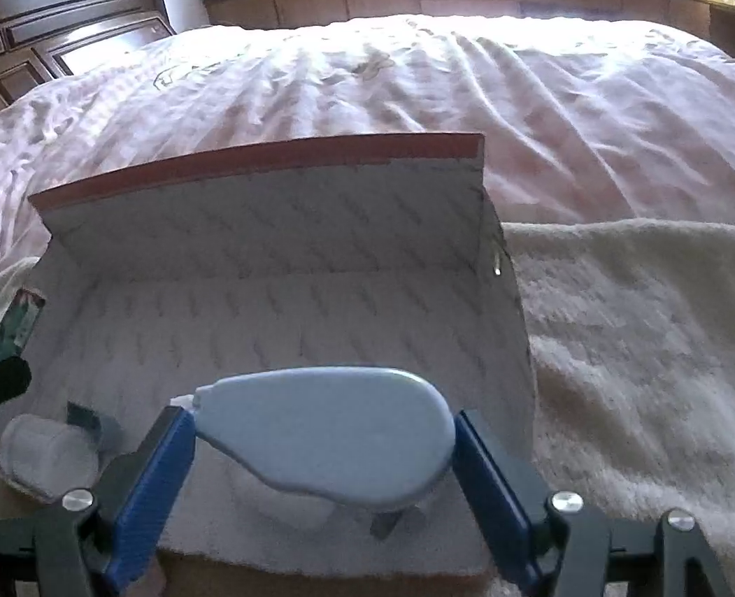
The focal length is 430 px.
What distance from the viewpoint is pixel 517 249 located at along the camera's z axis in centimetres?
24.8

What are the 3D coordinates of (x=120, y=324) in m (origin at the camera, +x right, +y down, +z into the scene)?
(-0.162, 0.017, 0.249)

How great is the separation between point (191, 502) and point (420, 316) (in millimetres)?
147

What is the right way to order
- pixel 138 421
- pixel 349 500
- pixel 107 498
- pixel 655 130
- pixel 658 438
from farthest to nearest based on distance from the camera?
pixel 655 130 → pixel 138 421 → pixel 658 438 → pixel 349 500 → pixel 107 498

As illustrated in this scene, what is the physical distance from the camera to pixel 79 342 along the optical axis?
24.4 cm

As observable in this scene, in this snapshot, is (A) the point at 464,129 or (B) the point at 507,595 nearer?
(B) the point at 507,595

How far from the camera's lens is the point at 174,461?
9.2 centimetres

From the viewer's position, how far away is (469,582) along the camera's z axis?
13.9 centimetres

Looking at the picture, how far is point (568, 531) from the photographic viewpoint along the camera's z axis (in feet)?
0.21

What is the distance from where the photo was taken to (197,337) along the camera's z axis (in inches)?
9.21

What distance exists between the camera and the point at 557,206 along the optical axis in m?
0.28

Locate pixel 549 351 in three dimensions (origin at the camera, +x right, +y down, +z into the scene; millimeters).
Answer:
(91, 26, 199)

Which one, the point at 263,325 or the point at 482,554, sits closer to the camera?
the point at 482,554

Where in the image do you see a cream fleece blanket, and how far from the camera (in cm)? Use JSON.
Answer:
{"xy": [652, 355], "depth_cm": 18.9}

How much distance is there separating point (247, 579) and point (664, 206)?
33.8 cm

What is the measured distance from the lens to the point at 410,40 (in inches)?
19.22

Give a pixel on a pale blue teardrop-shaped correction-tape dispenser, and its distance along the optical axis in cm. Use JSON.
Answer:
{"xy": [329, 431], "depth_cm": 10.9}

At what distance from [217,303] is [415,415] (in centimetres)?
17.4

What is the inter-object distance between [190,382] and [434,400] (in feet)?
0.50
